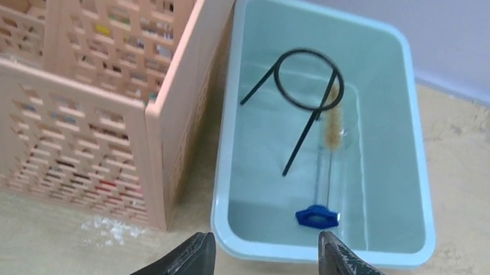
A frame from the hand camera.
**Is the teal bin seen at [414, 145] farther from the right or left edge of the photo?**
left

**With columns numbered from the right edge, is the column shift that would bring the orange lattice basket rack seen at [97, 105] to the centre positive or negative?**
negative

